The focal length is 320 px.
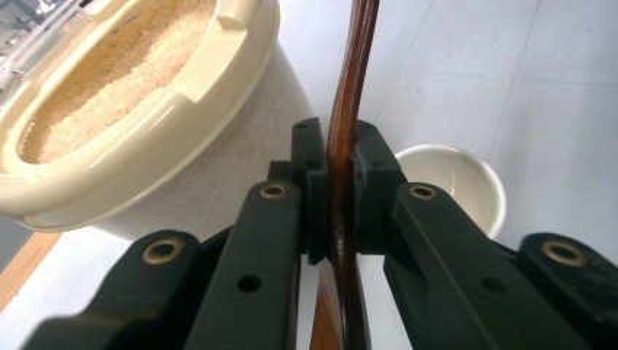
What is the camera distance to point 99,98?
0.202 m

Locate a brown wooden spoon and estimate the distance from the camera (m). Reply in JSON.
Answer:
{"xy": [357, 44], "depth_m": 0.089}

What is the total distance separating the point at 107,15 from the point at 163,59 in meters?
0.058

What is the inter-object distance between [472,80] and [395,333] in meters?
0.201

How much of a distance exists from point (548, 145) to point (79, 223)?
10.68 inches

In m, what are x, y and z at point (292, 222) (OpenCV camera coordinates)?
(-0.003, 0.010, 0.067)

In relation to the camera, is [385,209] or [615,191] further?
[615,191]

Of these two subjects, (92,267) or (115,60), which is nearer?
(115,60)

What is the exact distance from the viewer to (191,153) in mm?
133

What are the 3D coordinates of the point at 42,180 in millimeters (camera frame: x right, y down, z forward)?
(-109, 2, 129)

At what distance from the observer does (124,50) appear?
0.764ft

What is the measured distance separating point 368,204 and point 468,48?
0.838ft

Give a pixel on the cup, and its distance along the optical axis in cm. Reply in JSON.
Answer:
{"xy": [455, 181], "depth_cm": 16.6}

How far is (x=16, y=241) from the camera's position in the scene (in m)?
0.399

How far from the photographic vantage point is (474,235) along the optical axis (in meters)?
0.062

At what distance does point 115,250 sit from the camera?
1.047 ft

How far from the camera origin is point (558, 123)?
212 millimetres

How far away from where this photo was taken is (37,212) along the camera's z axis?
130 millimetres

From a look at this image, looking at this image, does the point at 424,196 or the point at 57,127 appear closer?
the point at 424,196
